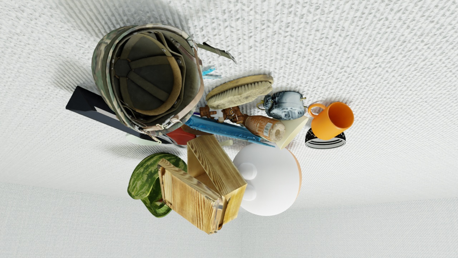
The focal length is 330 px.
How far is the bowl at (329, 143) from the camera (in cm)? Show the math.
Endpoints: (305, 137), (345, 142)
Real size ≈ 12.6 cm
Size in pixels = √((345 − 305)² + (142 − 137)²) = 40 px
Distance = focal length × real size ÷ size in pixels = 330 × 12.6 ÷ 40 = 104.0 cm
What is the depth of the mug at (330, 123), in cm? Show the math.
Endpoints: (308, 113), (353, 113)
Real size ≈ 12.2 cm
Size in pixels = 353 − 308 = 45 px
Distance = focal length × real size ÷ size in pixels = 330 × 12.2 ÷ 45 = 89.5 cm
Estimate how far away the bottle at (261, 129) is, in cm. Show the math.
Endpoints: (246, 118), (283, 135)
Real size ≈ 11.4 cm
Size in pixels = √((283 − 246)² + (135 − 118)²) = 41 px
Distance = focal length × real size ÷ size in pixels = 330 × 11.4 ÷ 41 = 91.8 cm
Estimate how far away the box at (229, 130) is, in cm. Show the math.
Endpoints: (184, 124), (274, 146)
Real size ≈ 25.6 cm
Size in pixels = √((274 − 184)² + (146 − 124)²) = 93 px
Distance = focal length × real size ÷ size in pixels = 330 × 25.6 ÷ 93 = 90.8 cm
